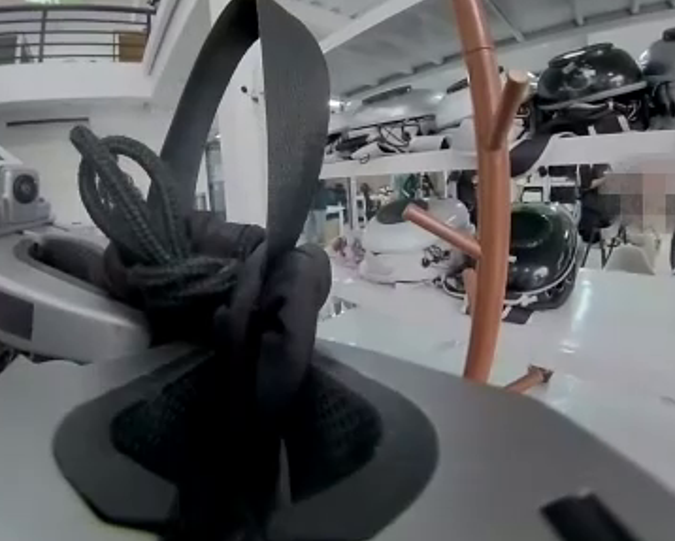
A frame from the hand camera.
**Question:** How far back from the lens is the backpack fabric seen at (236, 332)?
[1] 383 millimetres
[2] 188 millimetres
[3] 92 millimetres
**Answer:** 3

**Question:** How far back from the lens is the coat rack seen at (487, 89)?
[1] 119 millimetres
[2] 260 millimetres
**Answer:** 2

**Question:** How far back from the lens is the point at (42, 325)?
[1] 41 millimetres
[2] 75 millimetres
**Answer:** 2

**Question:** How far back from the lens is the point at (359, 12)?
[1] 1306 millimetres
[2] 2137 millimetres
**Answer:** 2

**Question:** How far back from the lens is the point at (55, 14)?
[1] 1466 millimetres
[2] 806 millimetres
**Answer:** 1

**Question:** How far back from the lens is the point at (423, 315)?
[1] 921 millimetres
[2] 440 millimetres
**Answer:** 1

